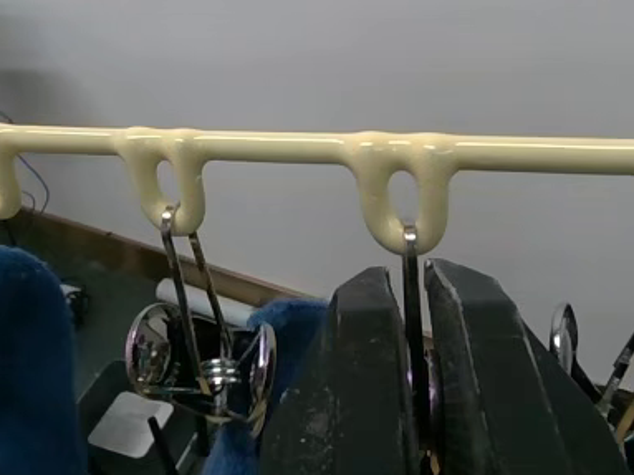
- Camera distance of the point at <606, 167> (metres)? Number only.
= 0.107
- Camera distance of the point at <585, 451> (metres)? Number only.
= 0.063
- Camera distance of the point at <351, 315> (metres)? Number only.
= 0.081
